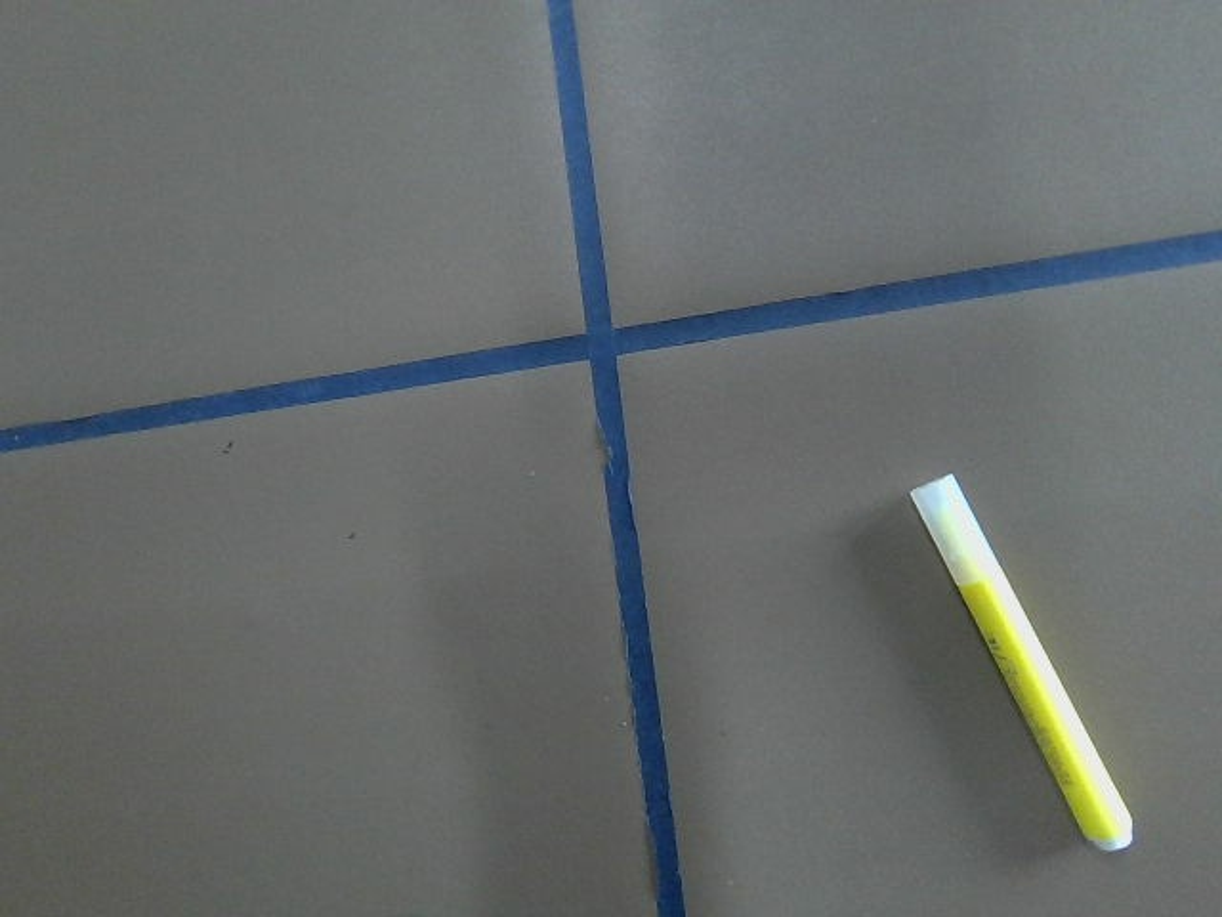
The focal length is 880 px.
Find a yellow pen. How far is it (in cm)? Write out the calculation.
Position in the image: (1022, 660)
Opposite edges: (928, 484), (1118, 848)
Apparent size = √((1118 − 928)² + (848 − 484)²) = 411 px
Physical size ≈ 13.3 cm
Distance from the camera = focal length × physical size ÷ apparent size = 880 × 13.3 ÷ 411 = 28.5 cm
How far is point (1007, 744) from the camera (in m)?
0.304
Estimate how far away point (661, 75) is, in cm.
33.2
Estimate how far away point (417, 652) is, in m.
0.344
